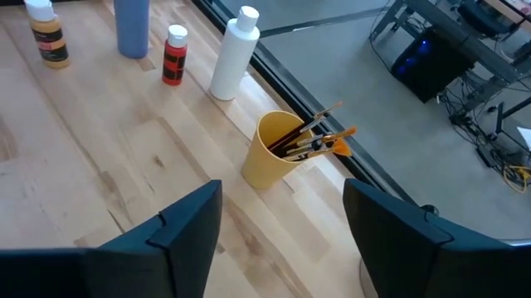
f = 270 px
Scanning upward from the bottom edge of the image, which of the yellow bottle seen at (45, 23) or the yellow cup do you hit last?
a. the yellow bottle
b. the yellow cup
a.
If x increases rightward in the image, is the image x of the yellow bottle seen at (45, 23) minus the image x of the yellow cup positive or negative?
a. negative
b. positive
a.
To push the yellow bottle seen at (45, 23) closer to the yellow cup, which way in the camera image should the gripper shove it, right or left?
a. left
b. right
b.
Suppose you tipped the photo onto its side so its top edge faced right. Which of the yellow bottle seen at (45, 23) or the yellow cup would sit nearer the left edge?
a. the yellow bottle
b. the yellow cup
b.
